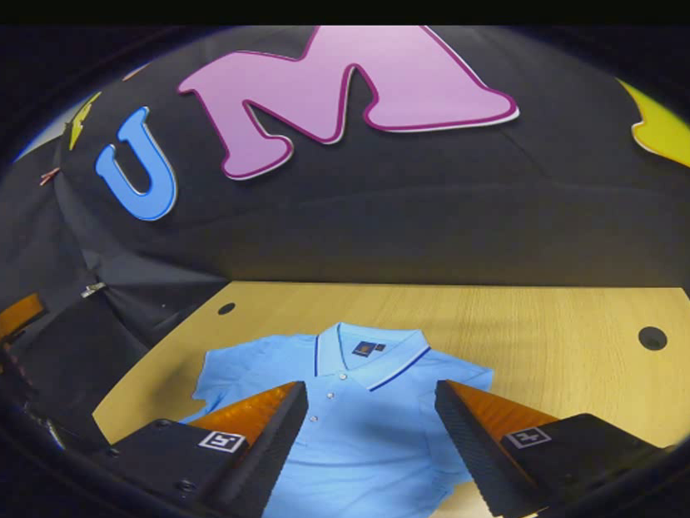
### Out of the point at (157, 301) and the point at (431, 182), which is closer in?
The point at (431, 182).

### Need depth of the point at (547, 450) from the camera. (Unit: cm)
Approximately 4.3 centimetres.

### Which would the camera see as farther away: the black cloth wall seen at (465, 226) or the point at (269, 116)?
The black cloth wall seen at (465, 226).

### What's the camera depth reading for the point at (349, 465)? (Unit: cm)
Approximately 21.7 centimetres.

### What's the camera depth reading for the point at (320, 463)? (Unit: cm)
Approximately 22.6 centimetres.

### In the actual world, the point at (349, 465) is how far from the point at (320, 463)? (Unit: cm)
Approximately 3.8 centimetres.

